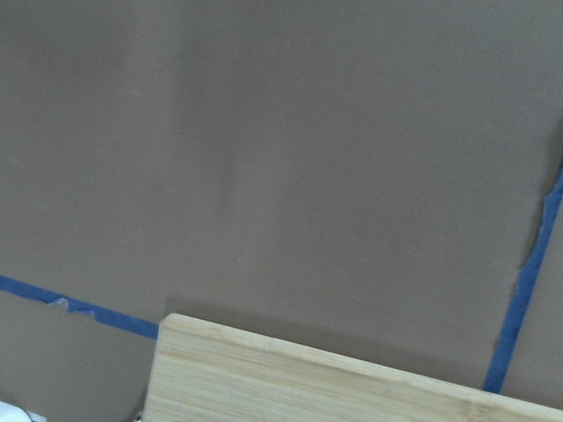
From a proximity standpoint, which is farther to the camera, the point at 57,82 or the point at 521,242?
the point at 57,82

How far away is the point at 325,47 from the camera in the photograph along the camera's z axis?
0.789 ft

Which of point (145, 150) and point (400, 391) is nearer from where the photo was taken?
point (400, 391)

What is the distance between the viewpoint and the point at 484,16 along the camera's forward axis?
23.0cm

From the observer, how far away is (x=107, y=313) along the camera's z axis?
26.5cm

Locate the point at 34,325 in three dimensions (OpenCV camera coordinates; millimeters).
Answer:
(-166, 78, 272)

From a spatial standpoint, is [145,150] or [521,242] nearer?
[521,242]

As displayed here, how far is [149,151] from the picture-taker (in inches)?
10.09

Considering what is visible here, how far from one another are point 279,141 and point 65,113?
14.0 cm

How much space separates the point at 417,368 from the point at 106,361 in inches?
7.79

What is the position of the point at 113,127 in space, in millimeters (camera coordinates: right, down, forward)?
(-108, -53, 258)

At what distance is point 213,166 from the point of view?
0.827 feet

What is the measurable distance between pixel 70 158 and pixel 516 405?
30.3cm

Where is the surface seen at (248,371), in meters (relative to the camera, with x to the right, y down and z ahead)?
(-0.020, 0.094, 0.235)

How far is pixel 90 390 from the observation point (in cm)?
26.9

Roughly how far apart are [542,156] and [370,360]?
0.15 m

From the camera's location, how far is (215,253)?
255 millimetres

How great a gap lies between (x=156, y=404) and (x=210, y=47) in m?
0.22

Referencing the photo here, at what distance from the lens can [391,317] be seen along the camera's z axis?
0.800 ft

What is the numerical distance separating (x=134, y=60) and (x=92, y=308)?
162 millimetres

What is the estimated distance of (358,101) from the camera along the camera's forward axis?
0.788 feet
